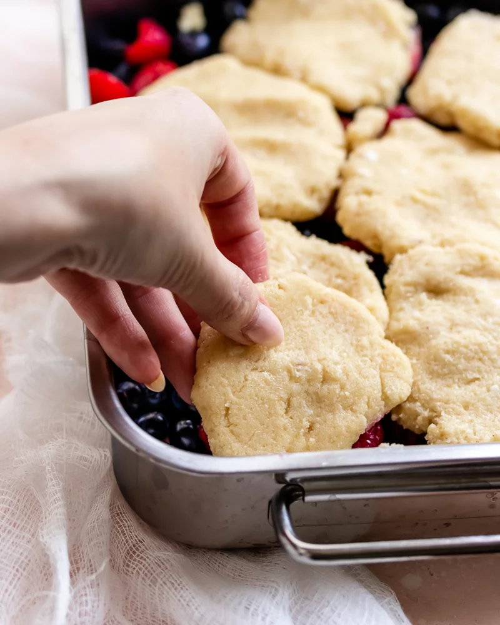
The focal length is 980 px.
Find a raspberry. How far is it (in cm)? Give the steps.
Position in the image: (149, 43)
Edge pixels: (130, 64), (162, 26)
Span in pixels = √((162 − 130)² + (64 − 26)²) = 50 px
Real span ≈ 2.2 cm
Distance from the camera = focal length × real span ÷ span in pixels = 980 × 2.2 ÷ 50 = 43.1 cm
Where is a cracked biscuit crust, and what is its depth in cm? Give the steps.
Position in the image: (299, 376)
Edge pixels: (199, 412), (392, 344)
Span in pixels = √((392 − 199)² + (412 − 344)²) = 205 px
Real span ≈ 6.1 cm
Distance from the camera = focal length × real span ÷ span in pixels = 980 × 6.1 ÷ 205 = 29.2 cm
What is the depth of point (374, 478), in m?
0.277
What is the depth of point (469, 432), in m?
0.296
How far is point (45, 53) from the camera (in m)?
0.497
